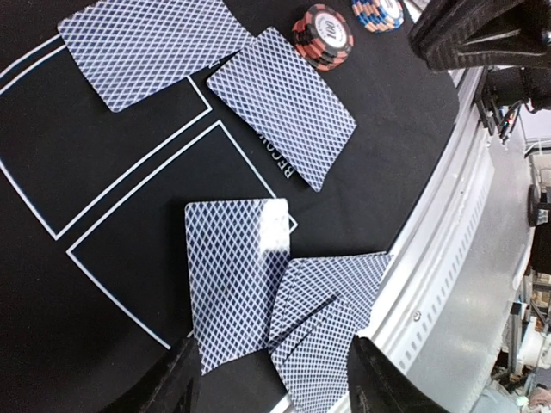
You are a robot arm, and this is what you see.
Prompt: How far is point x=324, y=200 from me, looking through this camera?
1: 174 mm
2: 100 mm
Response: 1

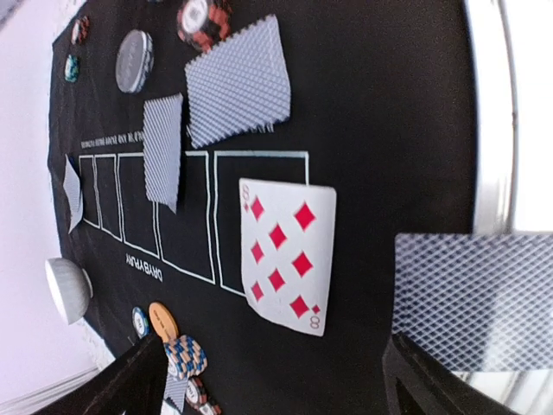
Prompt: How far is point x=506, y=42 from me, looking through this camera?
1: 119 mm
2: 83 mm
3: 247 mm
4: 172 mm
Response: 2

